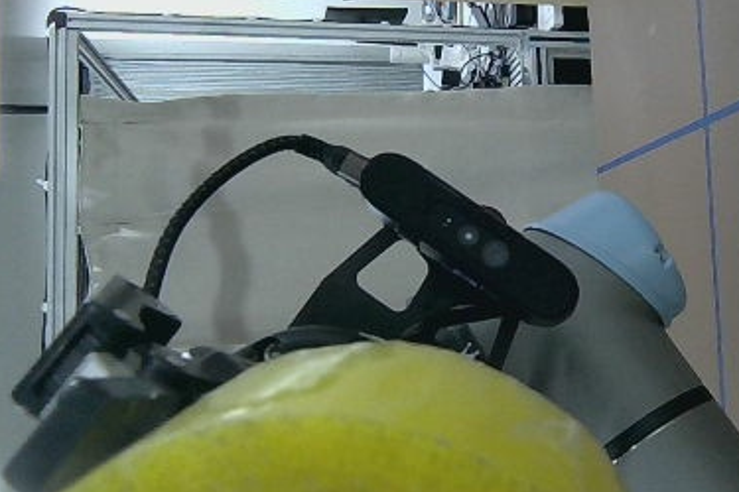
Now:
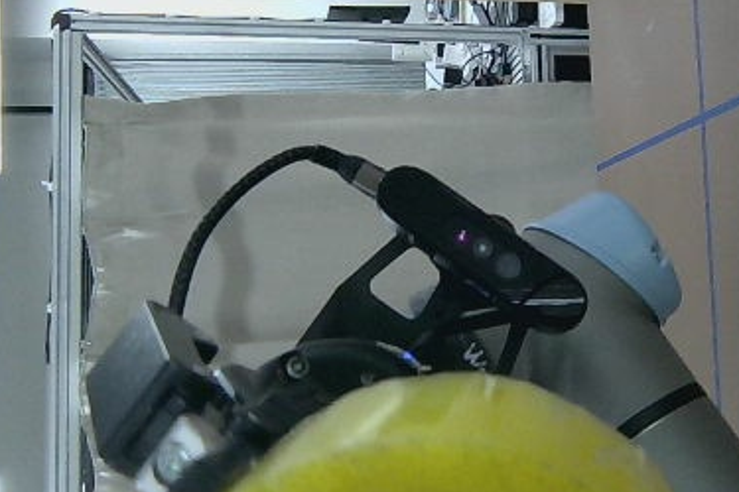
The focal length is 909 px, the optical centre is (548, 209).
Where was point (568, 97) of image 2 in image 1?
[568, 99]
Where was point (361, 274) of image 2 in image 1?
moved
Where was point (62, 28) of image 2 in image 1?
[58, 26]
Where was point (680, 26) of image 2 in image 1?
[684, 28]
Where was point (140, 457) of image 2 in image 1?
moved
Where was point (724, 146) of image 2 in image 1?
[729, 149]
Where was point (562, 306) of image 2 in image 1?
moved
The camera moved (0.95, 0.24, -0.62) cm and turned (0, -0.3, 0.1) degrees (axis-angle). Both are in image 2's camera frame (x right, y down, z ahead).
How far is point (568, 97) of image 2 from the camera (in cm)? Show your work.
In image 1: (568, 99)
Lens distortion: small
Corrected for the turn = (568, 99) rotated by (0, 0.3, -0.1) degrees = (573, 99)
Shift in x = 573 - 568 = 5 px, too small to triangulate
Depth by eye ≈ 198.7 cm
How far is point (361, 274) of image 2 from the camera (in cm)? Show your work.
In image 1: it moved, so can't triangulate
Depth by eye ≈ 32.1 cm
